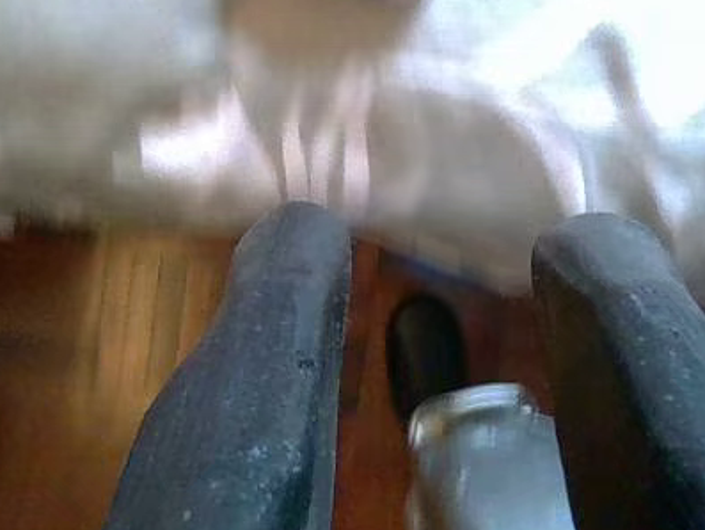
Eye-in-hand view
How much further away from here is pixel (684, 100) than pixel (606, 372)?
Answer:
Roughly 172 mm.
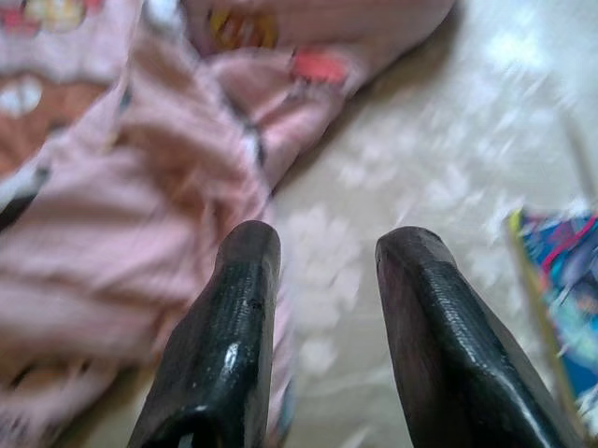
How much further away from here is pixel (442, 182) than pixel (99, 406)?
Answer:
Roughly 147 mm.
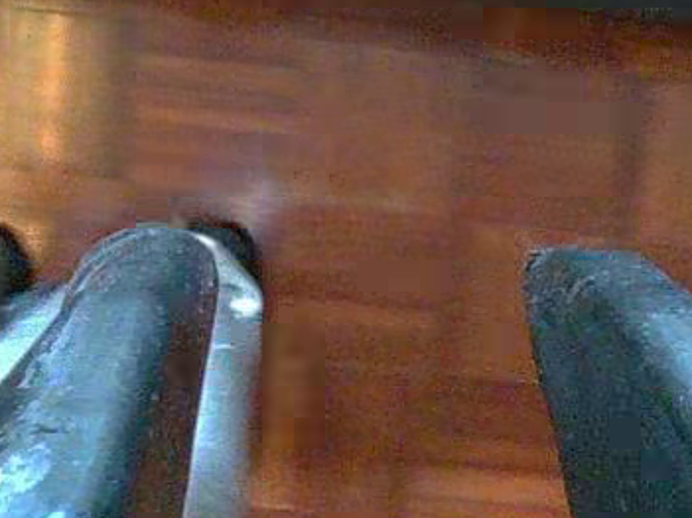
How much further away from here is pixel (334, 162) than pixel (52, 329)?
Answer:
Roughly 592 mm.
